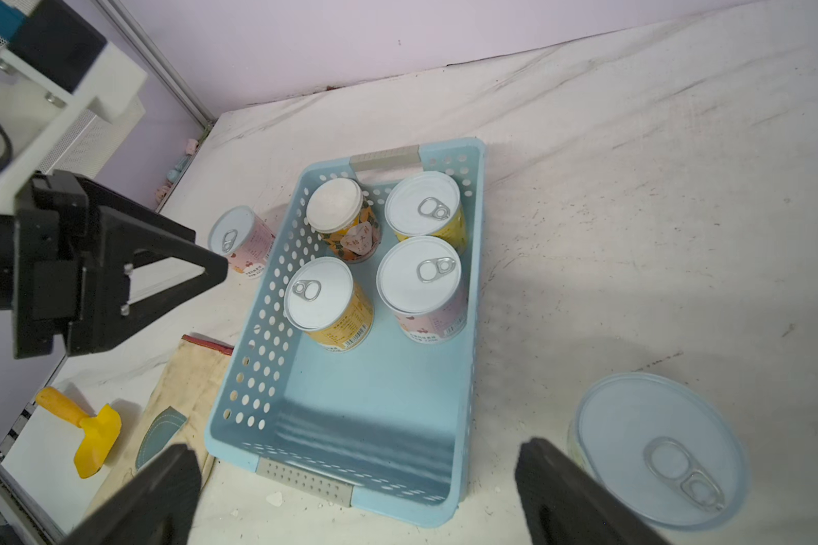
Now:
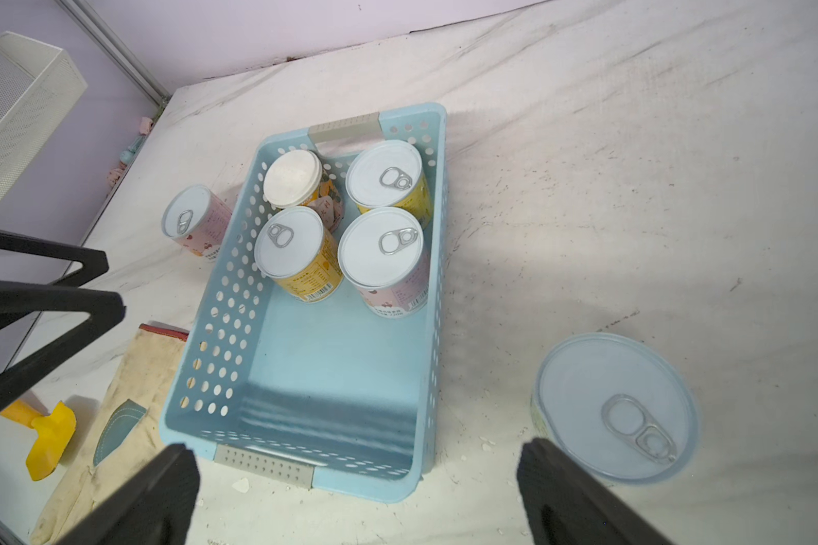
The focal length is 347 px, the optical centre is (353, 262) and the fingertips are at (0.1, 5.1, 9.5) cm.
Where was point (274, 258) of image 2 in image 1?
[313, 281]
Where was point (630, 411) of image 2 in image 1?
[674, 455]
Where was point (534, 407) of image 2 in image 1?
[572, 443]
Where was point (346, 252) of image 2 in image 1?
[384, 278]
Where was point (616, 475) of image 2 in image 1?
[659, 519]
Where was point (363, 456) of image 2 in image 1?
[396, 480]
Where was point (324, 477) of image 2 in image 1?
[362, 497]
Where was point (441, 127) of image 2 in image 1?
[480, 161]
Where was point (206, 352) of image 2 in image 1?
[248, 366]
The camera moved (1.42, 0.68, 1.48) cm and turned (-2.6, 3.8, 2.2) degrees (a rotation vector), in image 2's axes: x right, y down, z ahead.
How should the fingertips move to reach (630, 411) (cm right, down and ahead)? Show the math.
Match in image 1: (674, 455)
Lens distortion: small
Without the rotation = (674, 455) rotated by (2.6, -3.8, -2.2) degrees = (634, 414)
Parallax in x = 634 − 630 = 4 px, too small to triangulate
Estimated depth ≈ 19.0 cm
Right of the camera ≈ 15.2 cm
Down from the camera ≈ 7.7 cm
From the fingertips = (right, down, depth) − fingertips = (15.2, 7.7, 19.0) − (0.1, 5.1, 9.5) = (15.1, 2.6, 9.5) cm
Between the fingers? no
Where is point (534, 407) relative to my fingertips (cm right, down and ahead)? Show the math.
Match in image 1: (572, 443)
Lens distortion: small
Without the rotation = (572, 443) rotated by (2.6, -3.8, -2.2) degrees = (543, 409)
Parallax in x = 543 − 534 = 9 px, too small to triangulate
Estimated depth ≈ 22.0 cm
Right of the camera ≈ 11.4 cm
Down from the camera ≈ 8.6 cm
From the fingertips = (right, down, depth) − fingertips = (11.4, 8.6, 22.0) − (0.1, 5.1, 9.5) = (11.3, 3.5, 12.5) cm
Between the fingers? no
